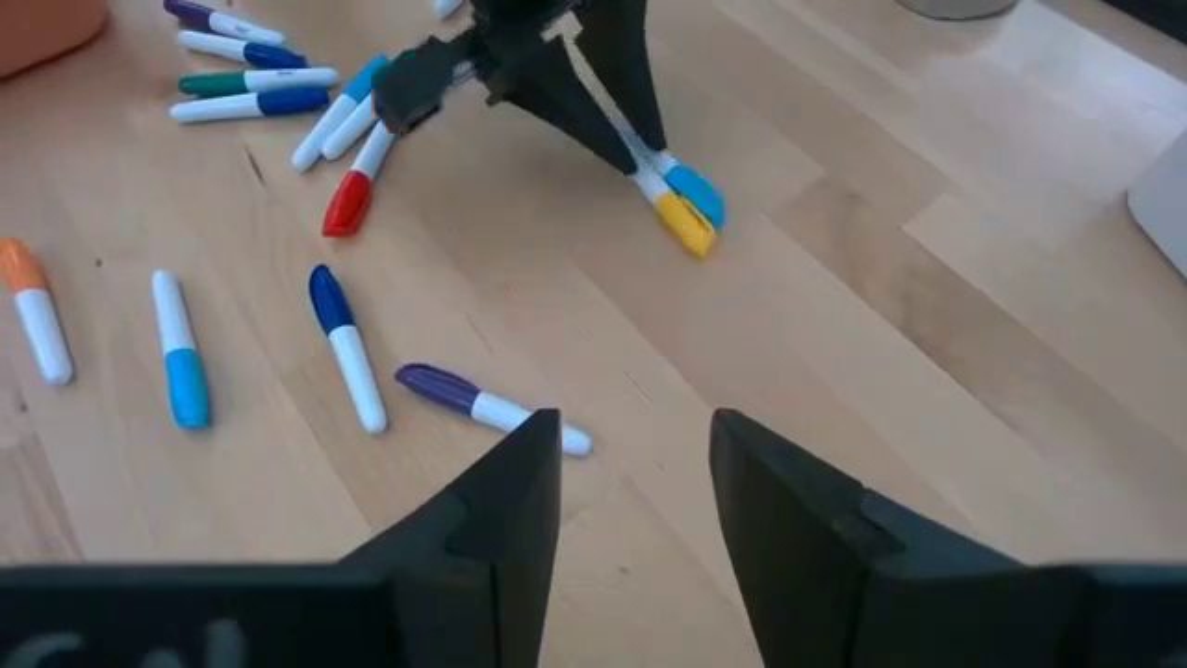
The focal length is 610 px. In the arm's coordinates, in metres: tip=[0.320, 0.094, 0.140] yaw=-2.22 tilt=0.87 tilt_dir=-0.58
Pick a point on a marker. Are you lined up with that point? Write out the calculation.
Marker: pixel (331, 307)
Where the gripper would land if lowered straight down: (650, 556)
Error right in the image: about -0.140 m
Error up in the image: about 0.106 m
Image right, in the arm's axes = (cos(yaw), sin(yaw)) = (cos(-2.22), sin(-2.22)) = (-0.605, -0.797)
Image up, in the arm's axes = (-sin(yaw), cos(yaw)) = (0.797, -0.605)
Move = error right * image right + error up * image up = -0.140 * (-0.605, -0.797) + 0.106 * (0.797, -0.605) = (0.169, 0.047) m
Target = tip + move = (0.320, 0.094) + (0.169, 0.047) = (0.489, 0.141) m
Length of the move = sqrt(0.169^2 + 0.047^2) = 0.175 m
Lined up (within 0.02 m)? 0.175 >= 0.02, so no
